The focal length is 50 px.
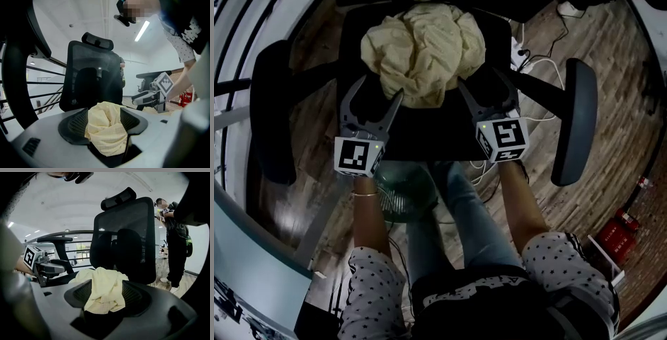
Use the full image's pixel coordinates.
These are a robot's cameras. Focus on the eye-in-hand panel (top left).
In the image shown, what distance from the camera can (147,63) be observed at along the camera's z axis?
256.3cm

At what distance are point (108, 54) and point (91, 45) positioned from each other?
201 mm

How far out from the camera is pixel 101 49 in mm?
464

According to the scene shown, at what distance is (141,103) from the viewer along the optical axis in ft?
0.531

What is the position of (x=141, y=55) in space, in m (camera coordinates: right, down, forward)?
(2.510, -1.915, 2.559)

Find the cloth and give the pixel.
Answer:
(107, 130)

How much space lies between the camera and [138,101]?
0.170 metres

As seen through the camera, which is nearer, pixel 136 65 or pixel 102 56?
pixel 102 56

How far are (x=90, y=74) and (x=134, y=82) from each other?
9.868 feet

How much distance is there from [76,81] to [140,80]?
3.364 m

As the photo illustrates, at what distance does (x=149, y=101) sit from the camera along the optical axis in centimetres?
14.5

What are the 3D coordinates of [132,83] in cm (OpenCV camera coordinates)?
(167.7, -3.9, 268.6)

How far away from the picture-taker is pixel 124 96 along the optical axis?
2699 millimetres

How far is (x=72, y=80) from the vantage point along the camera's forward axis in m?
0.259

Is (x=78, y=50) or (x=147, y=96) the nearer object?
(x=147, y=96)

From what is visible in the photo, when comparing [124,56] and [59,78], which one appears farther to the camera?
[124,56]

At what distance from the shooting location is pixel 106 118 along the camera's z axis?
156mm

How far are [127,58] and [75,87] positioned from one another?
3.243m
